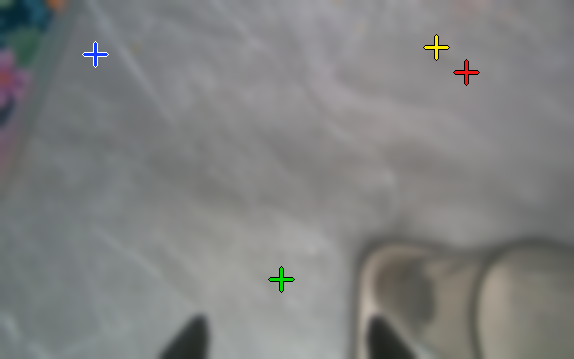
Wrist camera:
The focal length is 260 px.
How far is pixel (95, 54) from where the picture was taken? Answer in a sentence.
I'd say 11.5 inches.
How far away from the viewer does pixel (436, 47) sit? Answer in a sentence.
The camera is 13.1 inches from pixel (436, 47).
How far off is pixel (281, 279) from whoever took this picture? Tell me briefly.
Roughly 9.8 inches.
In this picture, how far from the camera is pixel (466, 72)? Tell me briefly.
Somewhere near 12.8 inches.
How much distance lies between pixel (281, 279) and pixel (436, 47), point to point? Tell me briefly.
Best guess: 12.9 inches.
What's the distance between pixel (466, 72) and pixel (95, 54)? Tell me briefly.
Somewhere around 17.4 inches.
